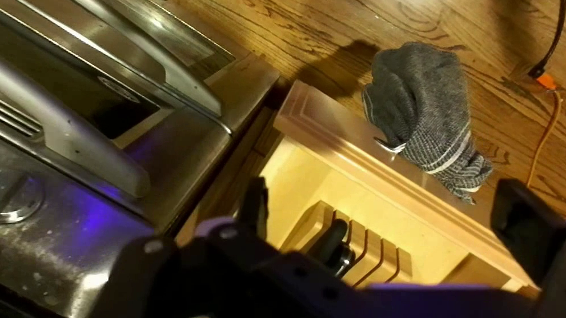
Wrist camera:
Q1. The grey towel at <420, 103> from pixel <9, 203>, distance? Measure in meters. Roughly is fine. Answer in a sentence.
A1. The distance separating the grey towel at <420, 103> and pixel <9, 203> is roughly 0.41 m.

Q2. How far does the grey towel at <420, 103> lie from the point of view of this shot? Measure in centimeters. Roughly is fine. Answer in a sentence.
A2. From the lens, the grey towel at <420, 103> is about 46 cm away.

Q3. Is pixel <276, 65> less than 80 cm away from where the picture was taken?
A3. No.

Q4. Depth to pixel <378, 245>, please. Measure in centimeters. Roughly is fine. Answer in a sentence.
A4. Pixel <378, 245> is at a depth of 49 cm.

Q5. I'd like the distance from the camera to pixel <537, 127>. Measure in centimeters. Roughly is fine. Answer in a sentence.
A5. Measured from the camera, pixel <537, 127> is 122 cm away.

